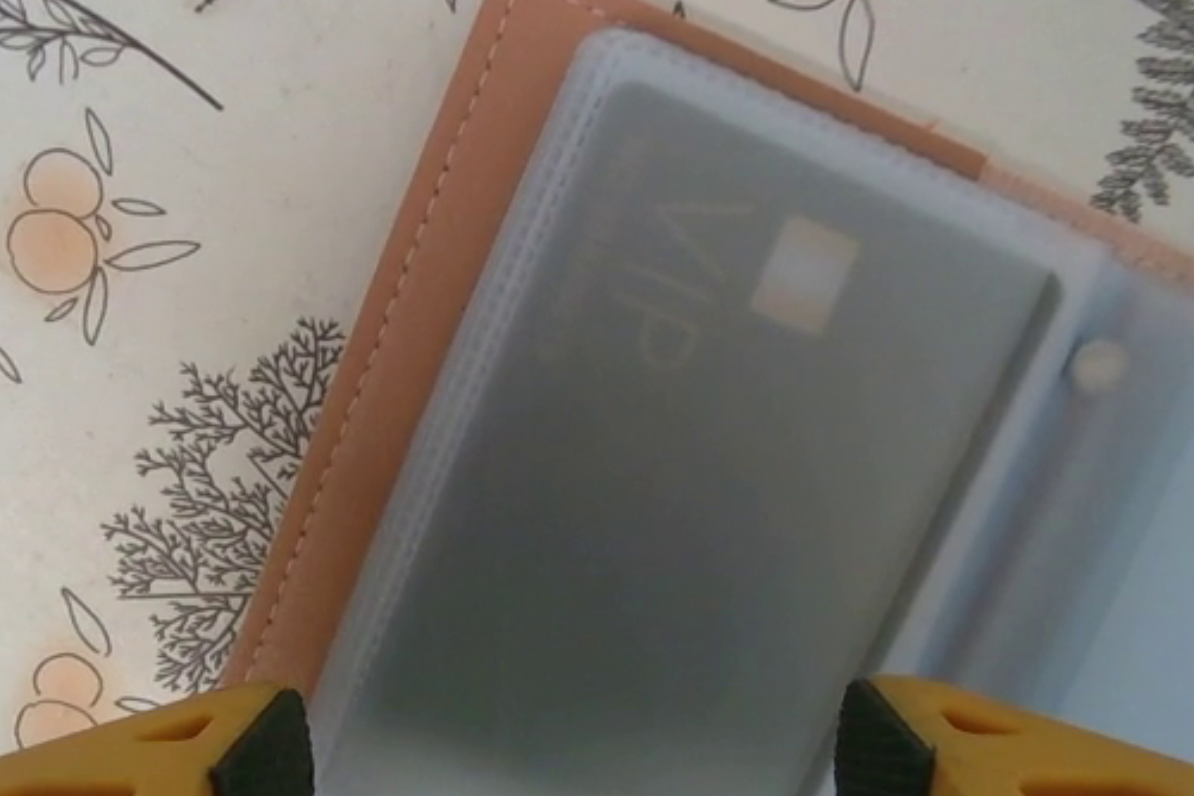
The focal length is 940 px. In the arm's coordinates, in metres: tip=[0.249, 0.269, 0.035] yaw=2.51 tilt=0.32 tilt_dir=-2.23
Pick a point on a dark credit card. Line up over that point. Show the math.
Dark credit card: at (711, 530)
Going straight down, the gripper lands at: (574, 669)
Offset right in the image ≈ 0.015 m
Offset up in the image ≈ 0.017 m
Image right, in the arm's axes = (cos(yaw), sin(yaw)) = (cos(2.51), sin(2.51)) = (-0.807, 0.590)
Image up, in the arm's axes = (-sin(yaw), cos(yaw)) = (-0.590, -0.807)
Move = offset right · image right + offset up · image up = 0.015 · (-0.807, 0.590) + 0.017 · (-0.590, -0.807) = (-0.022, -0.005) m
New position = tip + move = (0.249, 0.269) + (-0.022, -0.005) = (0.227, 0.264) m
Distance to move = √((-0.022)² + (-0.005)²) = 0.023 m
Lined up already (within 0.02 m)? 0.023 ≥ 0.02, so no
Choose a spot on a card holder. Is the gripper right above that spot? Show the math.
Card holder: at (387, 387)
Going straight down, the gripper lands at: (574, 669)
Offset right in the image ≈ -0.021 m
Offset up in the image ≈ 0.032 m
Image right, in the arm's axes = (cos(yaw), sin(yaw)) = (cos(2.51), sin(2.51)) = (-0.807, 0.590)
Image up, in the arm's axes = (-sin(yaw), cos(yaw)) = (-0.590, -0.807)
Move = offset right · image right + offset up · image up = -0.021 · (-0.807, 0.590) + 0.032 · (-0.590, -0.807) = (-0.002, -0.038) m
New position = tip + move = (0.249, 0.269) + (-0.002, -0.038) = (0.247, 0.231) m
Distance to move = √((-0.002)² + (-0.038)²) = 0.038 m
Lined up (within 0.02 m)? 0.038 ≥ 0.02, so no
